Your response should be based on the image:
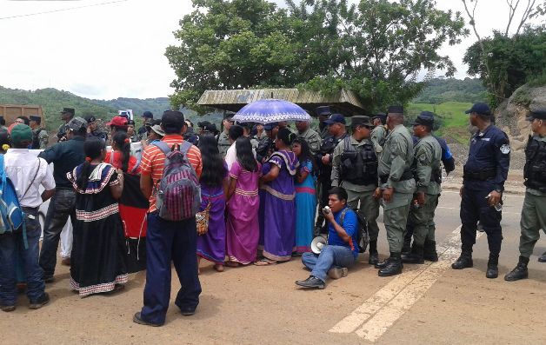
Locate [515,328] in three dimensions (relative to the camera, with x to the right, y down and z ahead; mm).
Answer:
(2032, 1306, 4070)

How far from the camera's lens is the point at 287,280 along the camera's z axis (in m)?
5.38

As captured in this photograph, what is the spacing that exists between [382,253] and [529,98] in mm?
16585

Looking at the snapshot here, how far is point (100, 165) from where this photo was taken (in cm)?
477

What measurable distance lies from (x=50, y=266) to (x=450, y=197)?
9.91m

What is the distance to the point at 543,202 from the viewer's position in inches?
206

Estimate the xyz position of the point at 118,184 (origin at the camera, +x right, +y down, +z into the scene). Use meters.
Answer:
(-1.53, 0.12, 4.79)

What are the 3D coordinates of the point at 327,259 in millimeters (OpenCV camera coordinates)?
(593, 948, 5289)

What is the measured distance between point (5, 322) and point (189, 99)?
1794cm

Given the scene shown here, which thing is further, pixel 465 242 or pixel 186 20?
pixel 186 20

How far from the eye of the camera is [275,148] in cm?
640

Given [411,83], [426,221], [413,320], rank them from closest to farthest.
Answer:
[413,320], [426,221], [411,83]

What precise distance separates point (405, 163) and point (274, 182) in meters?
1.61

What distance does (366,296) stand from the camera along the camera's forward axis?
4848 mm

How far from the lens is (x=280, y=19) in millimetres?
21438

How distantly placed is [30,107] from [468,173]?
526 inches

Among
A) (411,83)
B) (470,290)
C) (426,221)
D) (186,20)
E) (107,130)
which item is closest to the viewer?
(470,290)

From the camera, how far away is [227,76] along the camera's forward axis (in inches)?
832

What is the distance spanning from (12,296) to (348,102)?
10079 mm

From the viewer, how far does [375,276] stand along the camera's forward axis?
5562 mm

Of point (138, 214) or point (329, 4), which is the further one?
point (329, 4)

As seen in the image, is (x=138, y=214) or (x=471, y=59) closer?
(x=138, y=214)

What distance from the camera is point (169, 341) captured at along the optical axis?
12.5ft
